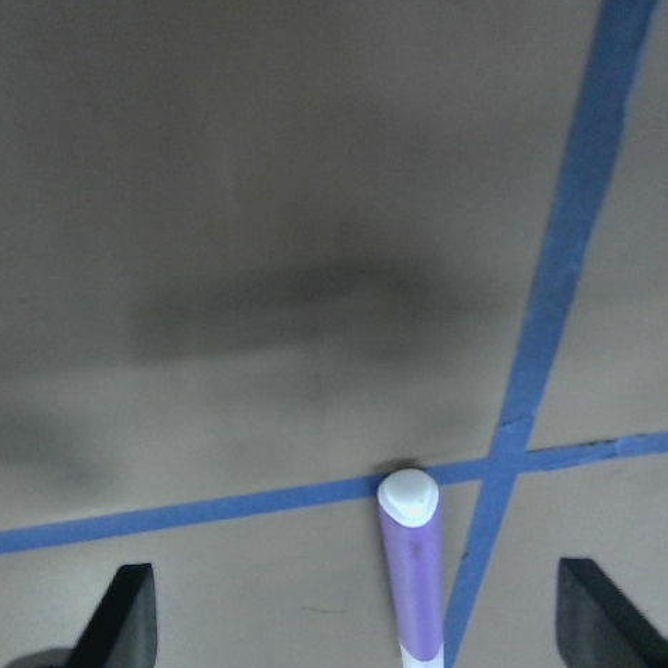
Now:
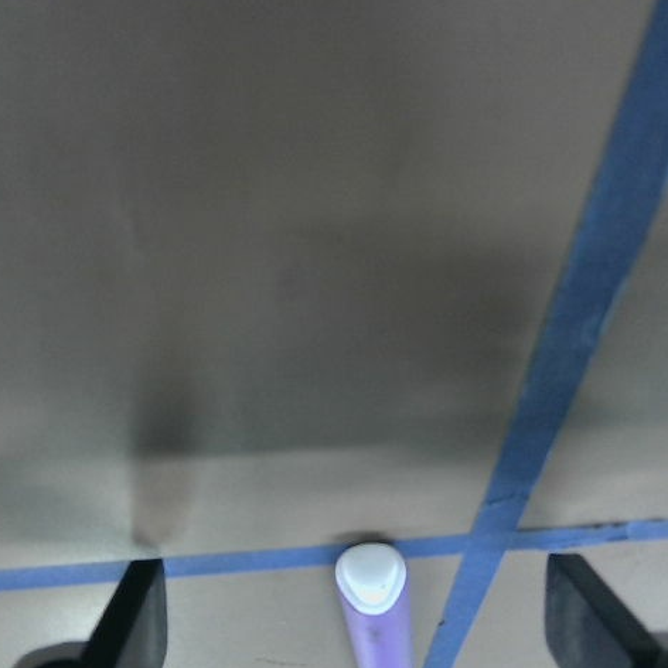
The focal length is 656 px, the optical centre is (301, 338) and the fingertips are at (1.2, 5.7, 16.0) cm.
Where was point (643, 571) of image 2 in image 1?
[632, 489]
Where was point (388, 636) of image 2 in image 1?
[427, 551]
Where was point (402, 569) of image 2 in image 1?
[435, 488]
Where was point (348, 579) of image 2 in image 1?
[390, 499]
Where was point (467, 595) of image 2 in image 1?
[486, 523]
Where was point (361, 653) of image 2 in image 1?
[401, 576]
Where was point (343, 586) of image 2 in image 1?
[386, 506]
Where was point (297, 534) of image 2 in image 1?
[340, 466]
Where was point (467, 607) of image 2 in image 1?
[486, 537]
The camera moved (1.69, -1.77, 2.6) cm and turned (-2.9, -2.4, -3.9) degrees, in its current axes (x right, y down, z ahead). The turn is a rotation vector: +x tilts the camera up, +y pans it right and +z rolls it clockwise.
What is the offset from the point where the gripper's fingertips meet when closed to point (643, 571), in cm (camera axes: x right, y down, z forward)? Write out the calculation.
Same point in image 1: (632, 489)
Lens distortion: small
With the camera's turn undone = (632, 489) rotated by (2.9, 2.4, 3.9) degrees = (653, 481)
Shift in y = 481 − 571 = -90 px
Pixels from centre = 481 − 338 = 143 px
Depth = (focal length × move down − pixels from centre × move ahead) ÷ shift = (656 × (-1.77) − 143 × 2.6) ÷ (-90) = (-1161.12 − 371.8) ÷ (-90) = -1532.92 ÷ (-90) = 17.0 cm
Right of the camera = (x − centre x) × depth ÷ focal length = (643 − 301) × 17.0 ÷ 656 = 8.9 cm
Down from the camera = (y − centre y) × depth ÷ focal length = (571 − 338) × 17.0 ÷ 656 = 6.0 cm
Offset = (right, down, depth) − fingertips = (8.9, 6.0, 17.0) − (1.2, 5.7, 16.0) = (7.7, 0.3, 1.0) cm
Between the fingers? no
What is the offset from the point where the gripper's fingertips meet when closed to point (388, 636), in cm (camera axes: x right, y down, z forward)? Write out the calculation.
Same point in image 1: (427, 551)
Lens distortion: small
With the camera's turn undone = (427, 551) rotated by (2.9, 2.4, 3.9) degrees = (440, 525)
Shift in y = 525 − 636 = -111 px
Pixels from centre = 525 − 338 = 187 px
Depth = (focal length × move down − pixels from centre × move ahead) ÷ shift = (656 × (-1.77) − 187 × 2.6) ÷ (-111) = (-1161.12 − 486.2) ÷ (-111) = -1647.32 ÷ (-111) = 14.8 cm
Right of the camera = (x − centre x) × depth ÷ focal length = (388 − 301) × 14.8 ÷ 656 = 2.0 cm
Down from the camera = (y − centre y) × depth ÷ focal length = (636 − 338) × 14.8 ÷ 656 = 6.7 cm
Offset = (right, down, depth) − fingertips = (2.0, 6.7, 14.8) − (1.2, 5.7, 16.0) = (0.8, 1.0, -1.2) cm
Between the fingers? yes
